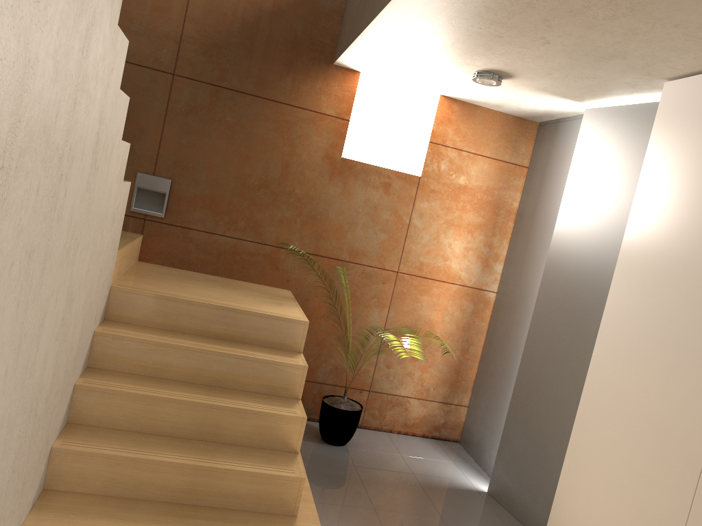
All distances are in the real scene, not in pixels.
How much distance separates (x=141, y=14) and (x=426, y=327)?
9.51 feet

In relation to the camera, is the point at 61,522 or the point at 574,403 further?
the point at 574,403

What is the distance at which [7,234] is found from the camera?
4.56ft

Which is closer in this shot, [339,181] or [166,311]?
[166,311]

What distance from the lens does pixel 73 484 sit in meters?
2.47

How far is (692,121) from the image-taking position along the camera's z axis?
270cm

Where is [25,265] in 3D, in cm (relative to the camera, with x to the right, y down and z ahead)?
(-85, 1, 158)

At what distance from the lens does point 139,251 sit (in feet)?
13.3

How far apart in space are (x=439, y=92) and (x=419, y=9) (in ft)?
5.13

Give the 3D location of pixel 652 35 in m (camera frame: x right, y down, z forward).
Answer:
(1.21, -0.92, 2.44)

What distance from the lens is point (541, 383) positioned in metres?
3.64

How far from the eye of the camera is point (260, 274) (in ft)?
14.0

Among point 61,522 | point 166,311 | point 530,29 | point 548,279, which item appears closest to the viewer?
point 61,522

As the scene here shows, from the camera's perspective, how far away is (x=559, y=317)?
11.8 ft

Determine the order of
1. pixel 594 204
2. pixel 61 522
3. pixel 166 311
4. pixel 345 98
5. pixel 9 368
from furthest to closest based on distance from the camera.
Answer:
pixel 345 98
pixel 594 204
pixel 166 311
pixel 61 522
pixel 9 368

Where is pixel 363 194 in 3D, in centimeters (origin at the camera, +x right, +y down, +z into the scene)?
(9, -49, 434)

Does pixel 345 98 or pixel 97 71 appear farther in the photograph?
pixel 345 98

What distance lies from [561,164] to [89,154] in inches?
123

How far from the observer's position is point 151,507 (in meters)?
2.49

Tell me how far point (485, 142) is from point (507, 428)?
6.67 ft

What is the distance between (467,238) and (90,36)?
3268 millimetres

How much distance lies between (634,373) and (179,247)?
9.42ft

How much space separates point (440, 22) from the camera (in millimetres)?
2866
